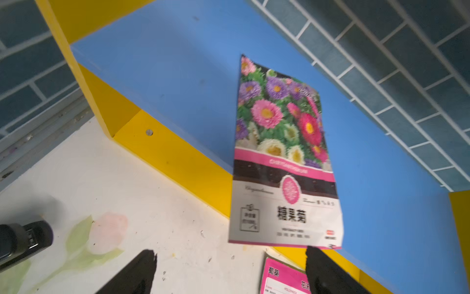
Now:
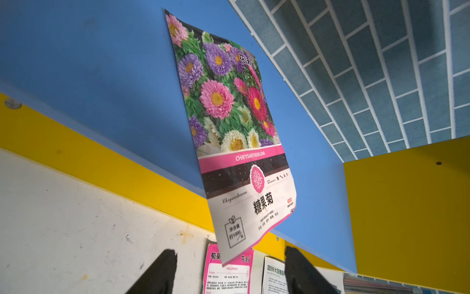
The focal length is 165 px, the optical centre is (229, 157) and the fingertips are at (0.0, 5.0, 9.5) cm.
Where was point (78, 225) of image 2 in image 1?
[172, 215]
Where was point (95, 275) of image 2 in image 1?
[179, 255]
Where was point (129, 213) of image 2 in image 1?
[204, 213]
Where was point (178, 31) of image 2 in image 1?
[248, 67]
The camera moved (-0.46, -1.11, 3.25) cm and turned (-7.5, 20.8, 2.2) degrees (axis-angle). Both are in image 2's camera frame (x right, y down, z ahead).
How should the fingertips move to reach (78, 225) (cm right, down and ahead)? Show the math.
Same point in image 1: (172, 215)
Lens distortion: small
With the camera's turn undone = (172, 215) rotated by (7.5, -20.8, -2.2) degrees = (98, 205)
Parallax in x = 98 - 78 = 20 px
Pixels from centre = 98 - 229 = -131 px
Depth = (focal length × move right - pixels from centre × move ahead) / parallax = (165 × (-0.46) - (-131) × 3.25) / 20 = (-75.9 - (-425.75)) / 20 = 349.85 / 20 = 17.5 cm
Right of the camera ≈ -16.2 cm
Down from the camera ≈ 6.8 cm
From the fingertips = (right, down, depth) - fingertips = (-16.2, 6.8, 17.5) - (0.0, 5.0, 9.5) = (-16.2, 1.8, 8.0) cm
Is that point where the fingertips would close? no
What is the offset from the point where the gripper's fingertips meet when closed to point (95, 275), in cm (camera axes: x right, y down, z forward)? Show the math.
Same point in image 1: (179, 255)
Lens distortion: small
With the camera's turn undone = (179, 255) rotated by (7.5, -20.8, -2.2) degrees = (113, 246)
Parallax in y = 246 - 275 = -29 px
Pixels from centre = 246 - 157 = 89 px
Depth = (focal length × move down - pixels from centre × move ahead) / parallax = (165 × (-1.11) - 89 × 3.25) / (-29) = (-183.15 - 289.25) / (-29) = -472.4 / (-29) = 16.3 cm
Right of the camera ≈ -13.4 cm
Down from the camera ≈ 10.9 cm
From the fingertips = (right, down, depth) - fingertips = (-13.4, 10.9, 16.3) - (0.0, 5.0, 9.5) = (-13.4, 5.9, 6.8) cm
Is that point where the fingertips would close? no
